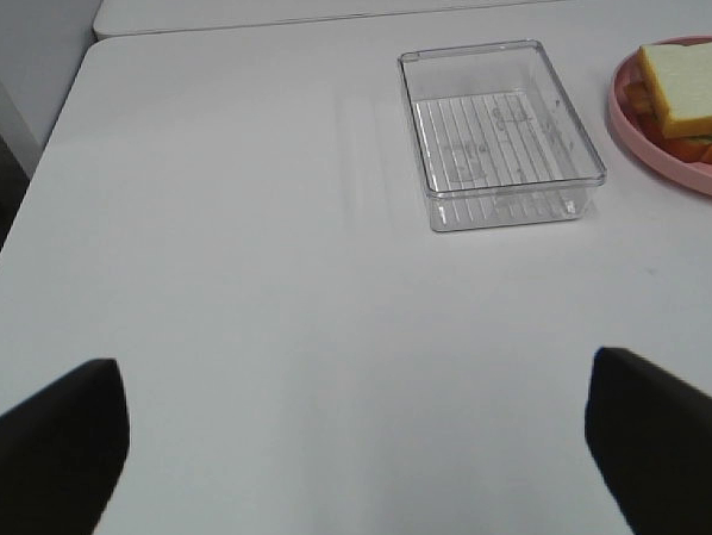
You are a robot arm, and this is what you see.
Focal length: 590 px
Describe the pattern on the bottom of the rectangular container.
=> Parallel lines or ridges
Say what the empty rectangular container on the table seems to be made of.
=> Clear plastic
What is the depth value of the sandwich seen at x=689, y=93 in cm? Number only.
=> 48.1
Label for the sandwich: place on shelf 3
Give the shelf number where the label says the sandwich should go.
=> Shelf 3
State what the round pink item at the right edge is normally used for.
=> It is normally used for holding or serving food.
